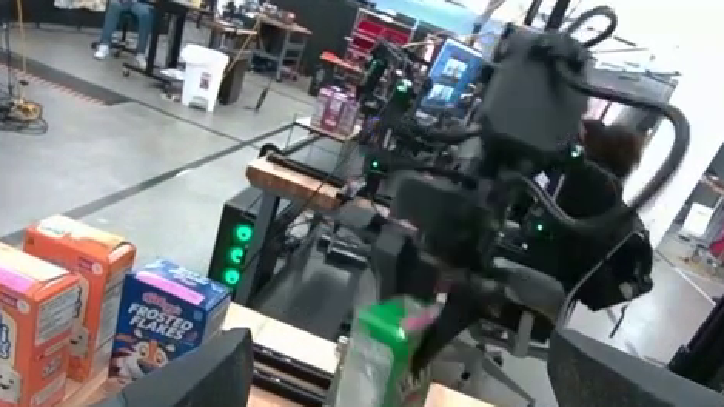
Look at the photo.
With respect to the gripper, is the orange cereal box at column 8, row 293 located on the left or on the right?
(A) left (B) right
A

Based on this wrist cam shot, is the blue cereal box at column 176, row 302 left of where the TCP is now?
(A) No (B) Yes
B

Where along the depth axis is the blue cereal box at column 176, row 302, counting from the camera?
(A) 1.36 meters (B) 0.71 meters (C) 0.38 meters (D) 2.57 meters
C

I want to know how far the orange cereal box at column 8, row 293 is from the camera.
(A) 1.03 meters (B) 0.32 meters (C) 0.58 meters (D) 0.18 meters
B

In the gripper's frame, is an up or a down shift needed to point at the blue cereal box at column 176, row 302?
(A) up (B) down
B

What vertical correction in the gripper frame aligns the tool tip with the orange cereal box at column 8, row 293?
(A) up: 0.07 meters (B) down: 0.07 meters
B

